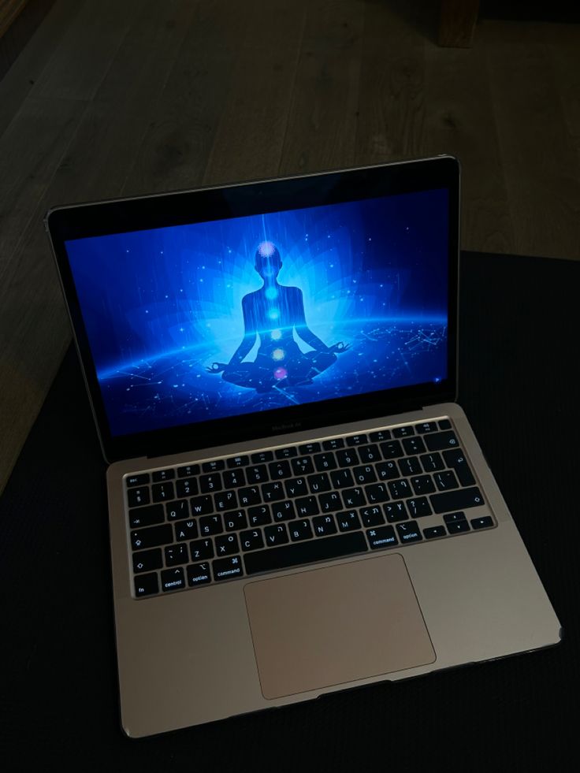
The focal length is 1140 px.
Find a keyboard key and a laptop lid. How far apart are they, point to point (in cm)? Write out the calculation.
Keyboard key: pixel (305, 551), depth ≈ 86.6 cm
Laptop lid: pixel (263, 304), depth ≈ 88.6 cm
Offset across the image ≈ 19.2 cm
Depth offset = 88.6 - 86.6 = 2.0 cm
Straight-line distance = √(offset across the image² + depth offset²) = √(19.2² + 2.0²) = 19.3 cm
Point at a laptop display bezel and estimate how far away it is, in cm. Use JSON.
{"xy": [250, 206], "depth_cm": 85.3}
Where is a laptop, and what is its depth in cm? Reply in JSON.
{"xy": [290, 444], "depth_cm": 92.4}
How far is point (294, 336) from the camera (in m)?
0.902
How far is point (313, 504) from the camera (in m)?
0.887
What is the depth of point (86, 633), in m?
0.853
